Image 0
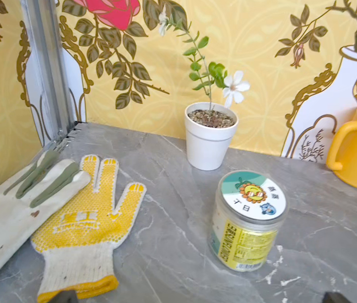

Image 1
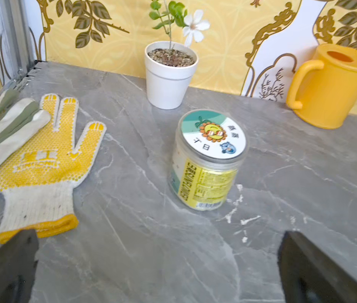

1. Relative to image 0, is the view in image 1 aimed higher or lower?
lower
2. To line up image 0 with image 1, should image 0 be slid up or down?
up
